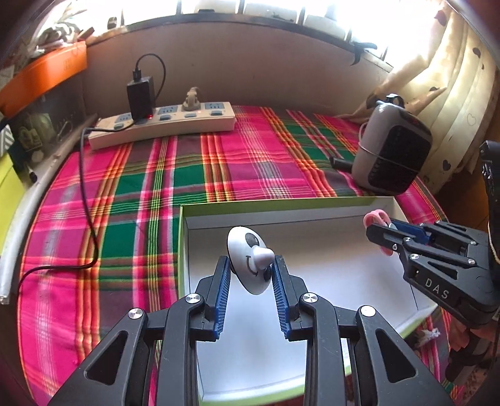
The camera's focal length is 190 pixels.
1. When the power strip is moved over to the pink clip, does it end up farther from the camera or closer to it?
Closer.
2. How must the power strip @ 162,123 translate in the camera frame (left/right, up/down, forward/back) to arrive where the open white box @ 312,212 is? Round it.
Right by 19 cm; down by 13 cm; back by 6 cm.
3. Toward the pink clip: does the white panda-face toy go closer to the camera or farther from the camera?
Farther.
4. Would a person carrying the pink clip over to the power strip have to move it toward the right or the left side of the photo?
Left.
